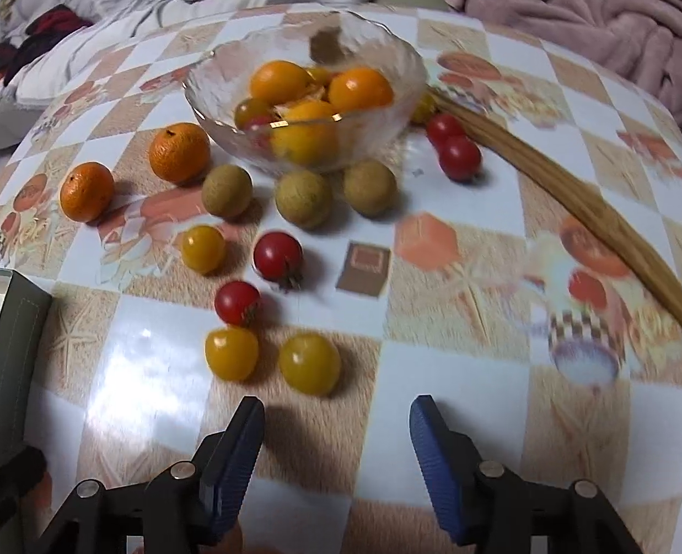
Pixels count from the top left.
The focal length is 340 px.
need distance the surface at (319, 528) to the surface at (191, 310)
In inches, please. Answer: About 4.3 in
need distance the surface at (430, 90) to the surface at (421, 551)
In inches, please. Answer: About 10.0 in
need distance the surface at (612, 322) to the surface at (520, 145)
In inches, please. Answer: About 4.4 in
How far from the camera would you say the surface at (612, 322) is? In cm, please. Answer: About 13.2 cm
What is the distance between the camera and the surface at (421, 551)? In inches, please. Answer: About 3.7 in
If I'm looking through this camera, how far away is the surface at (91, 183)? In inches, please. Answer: About 6.1 in
